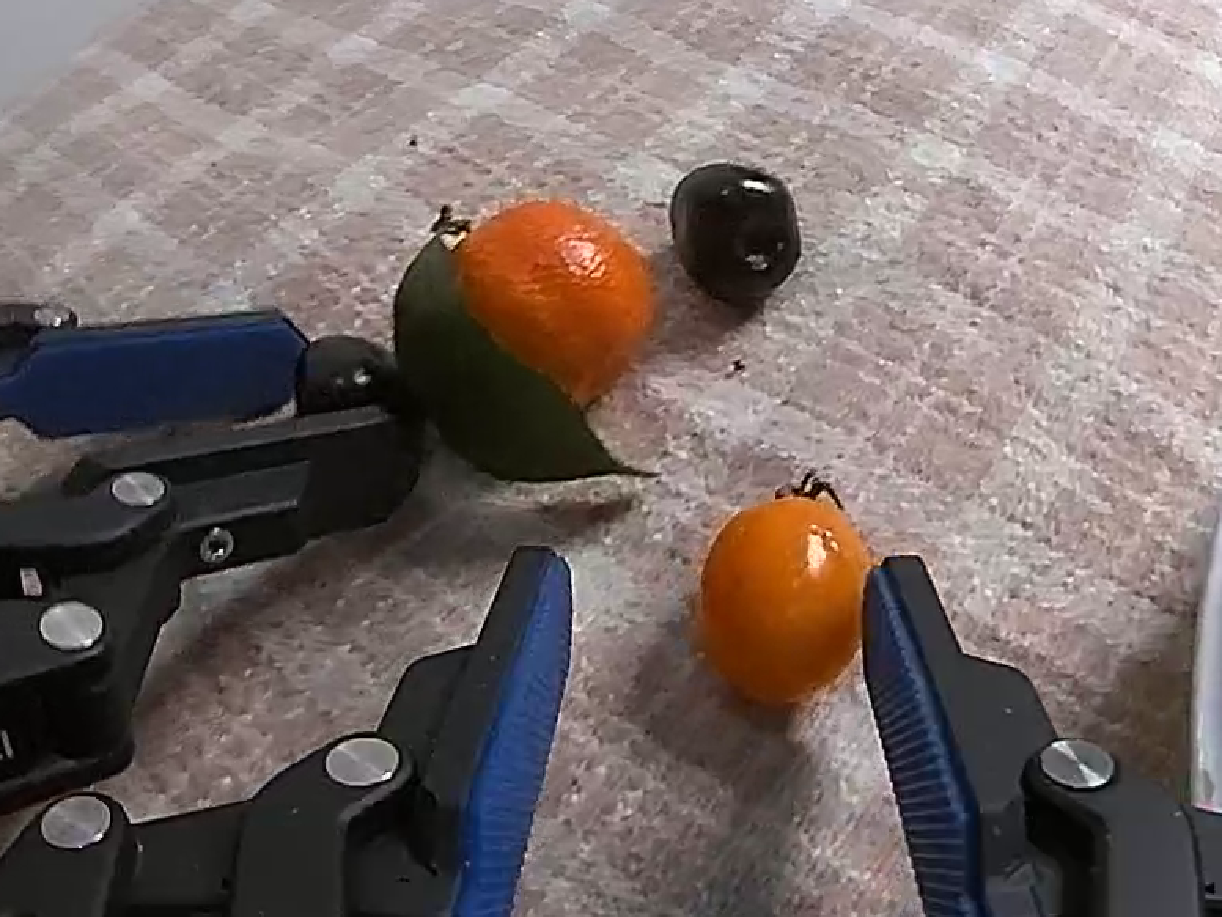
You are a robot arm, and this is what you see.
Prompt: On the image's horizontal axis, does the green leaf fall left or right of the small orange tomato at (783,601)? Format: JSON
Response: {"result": "left"}

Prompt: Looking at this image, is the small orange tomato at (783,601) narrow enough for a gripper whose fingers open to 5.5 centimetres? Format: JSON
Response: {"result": true}

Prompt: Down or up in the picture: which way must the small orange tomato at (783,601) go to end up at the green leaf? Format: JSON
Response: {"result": "up"}

